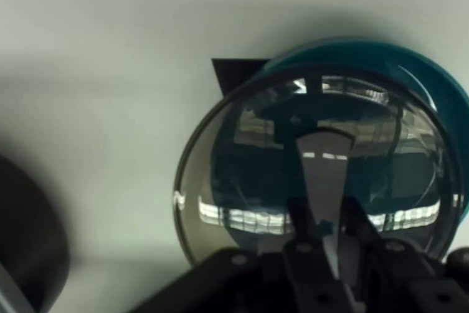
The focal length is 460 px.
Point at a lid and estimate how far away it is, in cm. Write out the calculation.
Location: (345, 126)
Edges: (179, 165), (453, 159)
Apparent size = sqrt((453 - 179)^2 + (165 - 159)^2) = 274 px
True size ≈ 10.9 cm
Depth = focal length * true size / apparent size = 460 * 10.9 / 274 = 18.3 cm
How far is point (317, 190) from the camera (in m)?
0.17
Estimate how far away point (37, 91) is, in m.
0.21
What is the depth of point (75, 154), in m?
0.22
